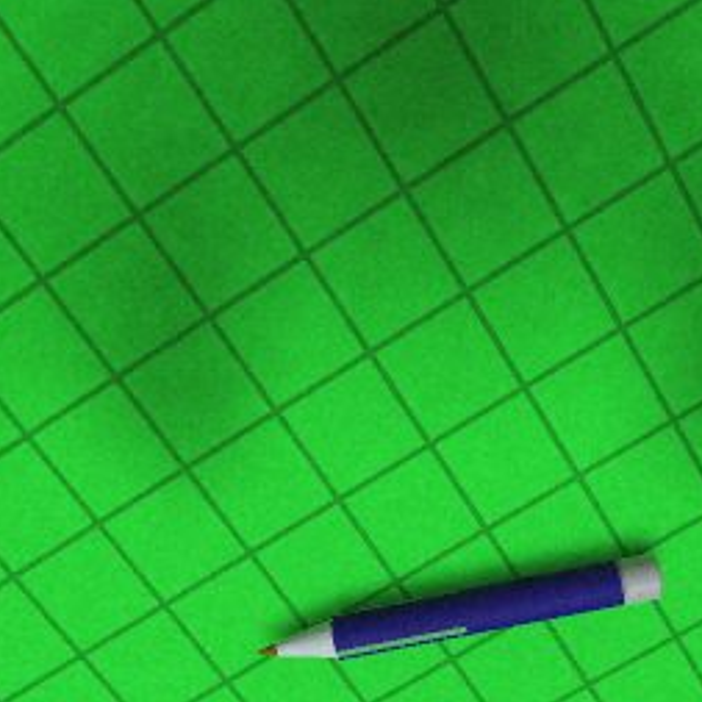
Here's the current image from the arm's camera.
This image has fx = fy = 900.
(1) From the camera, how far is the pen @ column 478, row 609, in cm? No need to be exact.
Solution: 18
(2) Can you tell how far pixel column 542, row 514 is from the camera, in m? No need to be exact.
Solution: 0.19
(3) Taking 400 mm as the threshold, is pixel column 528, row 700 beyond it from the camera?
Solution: No
